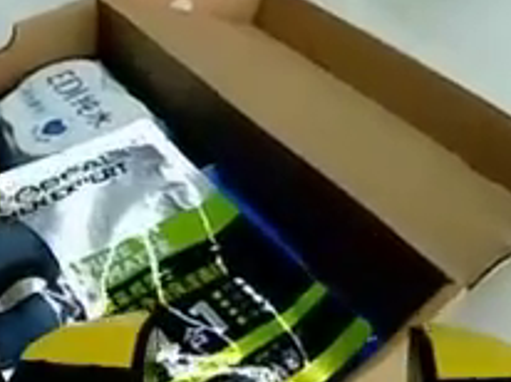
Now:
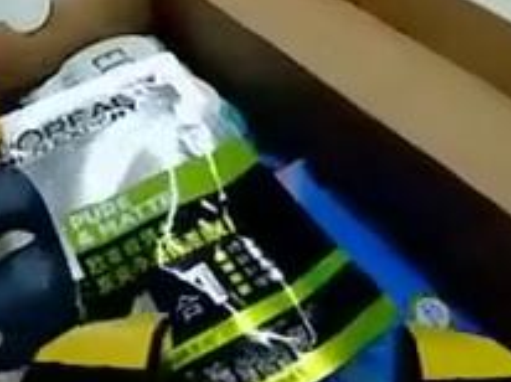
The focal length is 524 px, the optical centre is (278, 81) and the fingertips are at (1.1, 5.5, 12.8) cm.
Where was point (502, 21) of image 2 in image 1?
[404, 57]
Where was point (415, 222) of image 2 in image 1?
[297, 216]
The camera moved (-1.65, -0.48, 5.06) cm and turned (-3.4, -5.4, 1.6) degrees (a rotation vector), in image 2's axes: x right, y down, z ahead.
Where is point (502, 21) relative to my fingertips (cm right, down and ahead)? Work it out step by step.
In image 1: (404, 57)
Lens distortion: too large to triangulate
Depth by eye ≈ 28.7 cm
Right of the camera ≈ 13.1 cm
Down from the camera ≈ -3.6 cm
Offset = (right, down, depth) - fingertips = (13.1, -3.6, 28.7) - (1.1, 5.5, 12.8) = (12.0, -9.1, 15.9) cm
Between the fingers? no
